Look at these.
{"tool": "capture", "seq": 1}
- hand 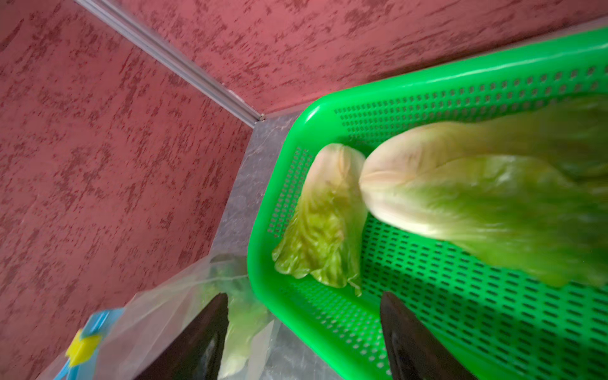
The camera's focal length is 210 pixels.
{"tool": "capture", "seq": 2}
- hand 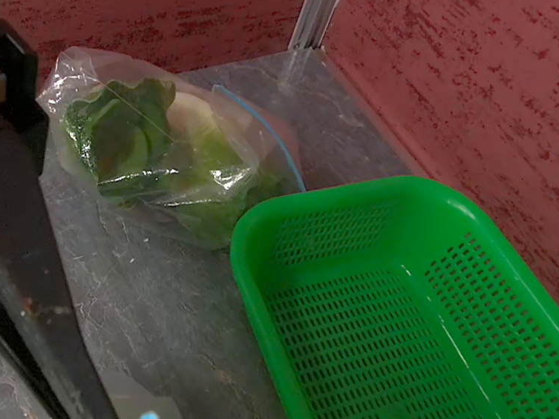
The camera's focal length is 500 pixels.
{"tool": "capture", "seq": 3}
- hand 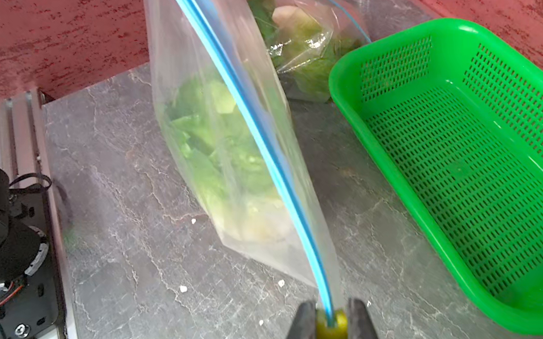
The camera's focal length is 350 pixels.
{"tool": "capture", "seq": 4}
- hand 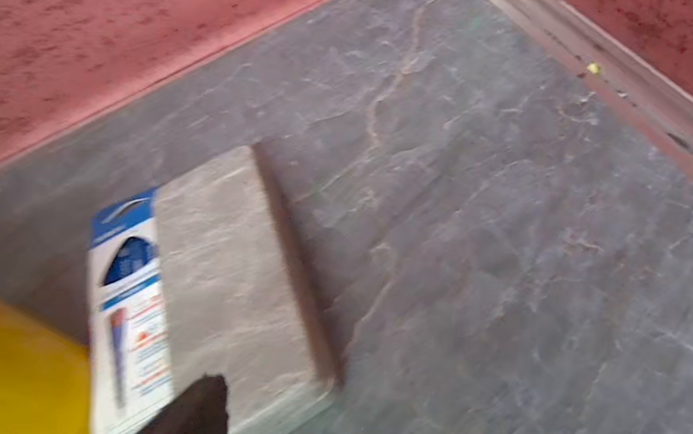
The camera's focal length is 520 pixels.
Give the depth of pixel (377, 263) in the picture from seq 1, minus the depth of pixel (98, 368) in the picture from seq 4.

-5.9 cm

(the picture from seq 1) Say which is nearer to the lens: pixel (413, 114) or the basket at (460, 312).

The basket at (460, 312)

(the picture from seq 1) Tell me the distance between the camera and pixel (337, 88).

45.5 cm

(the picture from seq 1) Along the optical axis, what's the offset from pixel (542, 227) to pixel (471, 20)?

12.8 cm

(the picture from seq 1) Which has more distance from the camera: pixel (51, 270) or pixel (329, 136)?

Pixel (51, 270)

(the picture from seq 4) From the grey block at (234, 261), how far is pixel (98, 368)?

8.3 cm

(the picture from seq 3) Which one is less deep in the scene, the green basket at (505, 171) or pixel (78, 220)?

The green basket at (505, 171)

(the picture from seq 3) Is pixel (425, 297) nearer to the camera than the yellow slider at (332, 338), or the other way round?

The yellow slider at (332, 338)

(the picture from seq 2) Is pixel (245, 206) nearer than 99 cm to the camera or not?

Yes

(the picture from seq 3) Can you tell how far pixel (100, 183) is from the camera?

54.9 cm

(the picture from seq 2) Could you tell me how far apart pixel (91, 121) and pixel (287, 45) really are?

52.2 cm

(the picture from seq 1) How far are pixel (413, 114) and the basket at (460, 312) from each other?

19.5 cm

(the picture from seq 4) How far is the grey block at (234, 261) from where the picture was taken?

31.4 cm

